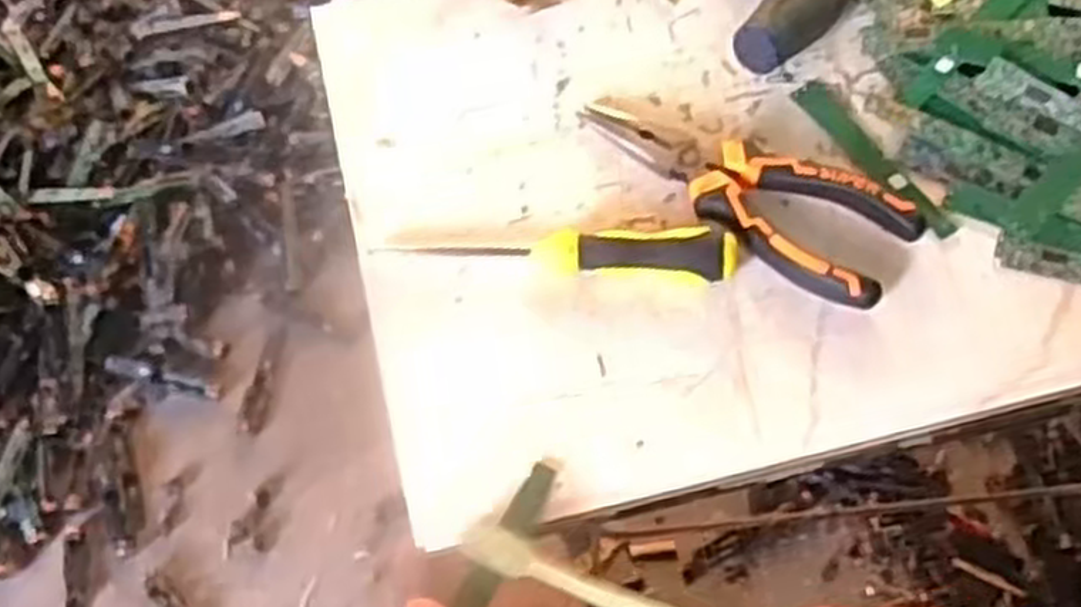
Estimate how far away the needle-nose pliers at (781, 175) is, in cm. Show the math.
Edges: (588, 122), (875, 280)
Actual span across the line of sight ≈ 14.6 cm
Span in the image = √((875 − 588)² + (280 − 122)²) = 328 px
Focal length ≈ 1090 px
Depth = focal length × actual span / span in the image = 1090 × 14.6 / 328 = 48.5 cm
